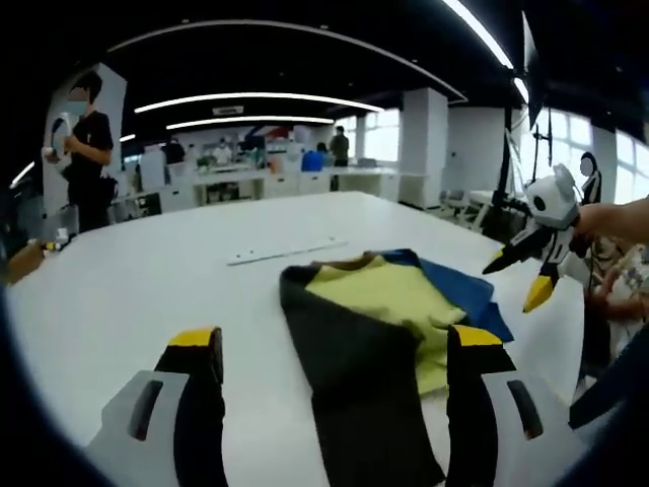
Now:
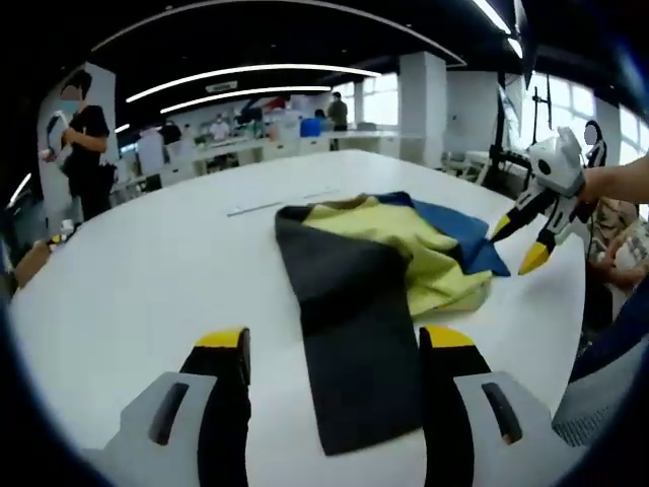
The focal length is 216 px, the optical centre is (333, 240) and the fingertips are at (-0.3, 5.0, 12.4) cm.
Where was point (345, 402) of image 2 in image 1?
[356, 475]
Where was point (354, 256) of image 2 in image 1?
[363, 334]
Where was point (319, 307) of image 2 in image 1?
[331, 391]
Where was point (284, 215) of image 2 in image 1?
[289, 277]
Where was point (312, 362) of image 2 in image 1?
[325, 445]
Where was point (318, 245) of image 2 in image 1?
[327, 319]
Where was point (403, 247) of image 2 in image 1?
[415, 330]
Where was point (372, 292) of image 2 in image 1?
[383, 374]
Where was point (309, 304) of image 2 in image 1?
[320, 386]
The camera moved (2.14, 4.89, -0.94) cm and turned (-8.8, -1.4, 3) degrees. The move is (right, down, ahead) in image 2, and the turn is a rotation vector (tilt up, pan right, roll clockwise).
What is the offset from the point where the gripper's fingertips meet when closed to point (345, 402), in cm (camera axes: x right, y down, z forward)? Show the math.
Match in image 1: (356, 475)
Lens distortion: too large to triangulate
Depth ≈ 12.4 cm
Right of the camera ≈ 0.9 cm
Down from the camera ≈ 11.8 cm
From the fingertips = (right, down, depth) − fingertips = (0.9, 11.8, 12.4) − (-0.3, 5.0, 12.4) = (1.2, 6.8, 0.0) cm
Would the fingertips close on that exact spot? no
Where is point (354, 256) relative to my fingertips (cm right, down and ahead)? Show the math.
Match in image 1: (363, 334)
Lens distortion: too large to triangulate
Depth ≈ 21.1 cm
Right of the camera = (x − centre x) × depth / focal length = (354 − 333) × 21.1 / 216 = 2.1 cm
Down from the camera = (y − centre y) × depth / focal length = (256 − 240) × 21.1 / 216 = 1.6 cm
From the fingertips = (right, down, depth) − fingertips = (2.1, 1.6, 21.1) − (-0.3, 5.0, 12.4) = (2.4, -3.4, 8.7) cm
Would the fingertips close on that exact spot? no
